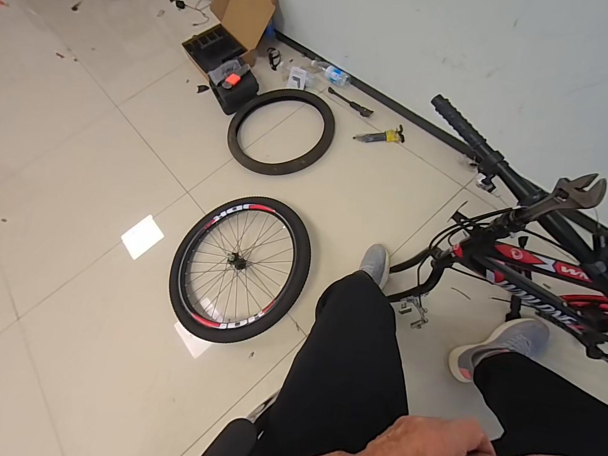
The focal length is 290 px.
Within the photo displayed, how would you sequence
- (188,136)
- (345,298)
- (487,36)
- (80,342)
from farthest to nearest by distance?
(188,136), (80,342), (487,36), (345,298)

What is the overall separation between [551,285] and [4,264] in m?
2.150

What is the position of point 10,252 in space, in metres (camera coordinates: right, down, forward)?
(-1.323, 0.112, 1.324)

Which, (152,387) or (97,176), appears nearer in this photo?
(152,387)

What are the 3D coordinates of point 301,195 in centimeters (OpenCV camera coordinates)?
(-0.9, -12.5, 114.2)

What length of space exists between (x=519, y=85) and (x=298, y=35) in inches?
42.40

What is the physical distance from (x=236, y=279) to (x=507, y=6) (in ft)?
3.582

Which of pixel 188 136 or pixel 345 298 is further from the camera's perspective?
pixel 188 136

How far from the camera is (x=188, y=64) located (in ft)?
5.330

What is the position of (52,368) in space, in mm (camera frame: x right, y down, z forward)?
(-898, 503, 1048)

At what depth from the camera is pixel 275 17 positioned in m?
1.539

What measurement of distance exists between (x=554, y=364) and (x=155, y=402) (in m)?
1.299

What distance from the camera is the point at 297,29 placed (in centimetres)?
147.3

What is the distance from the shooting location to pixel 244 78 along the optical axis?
1348 mm

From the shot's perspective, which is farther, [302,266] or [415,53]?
[415,53]

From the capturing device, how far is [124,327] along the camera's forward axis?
107.8 cm

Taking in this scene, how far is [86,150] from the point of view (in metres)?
1.473

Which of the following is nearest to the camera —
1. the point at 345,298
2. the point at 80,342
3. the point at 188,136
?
the point at 345,298

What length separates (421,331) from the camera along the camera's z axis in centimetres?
91.8

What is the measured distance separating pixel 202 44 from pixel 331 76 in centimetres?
77.3

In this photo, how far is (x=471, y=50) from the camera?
87.9 centimetres

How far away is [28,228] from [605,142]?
2153 millimetres

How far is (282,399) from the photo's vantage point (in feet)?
1.354
